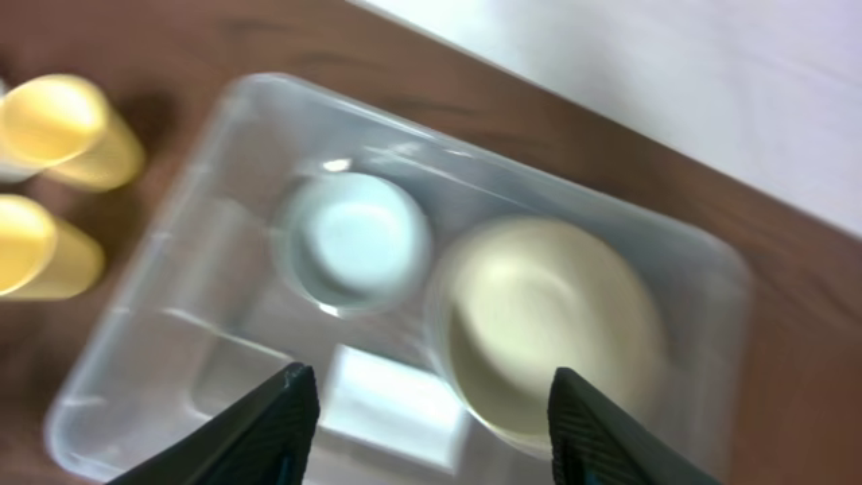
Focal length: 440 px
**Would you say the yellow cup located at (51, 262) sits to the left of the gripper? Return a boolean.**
True

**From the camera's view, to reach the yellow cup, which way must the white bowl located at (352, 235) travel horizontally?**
left

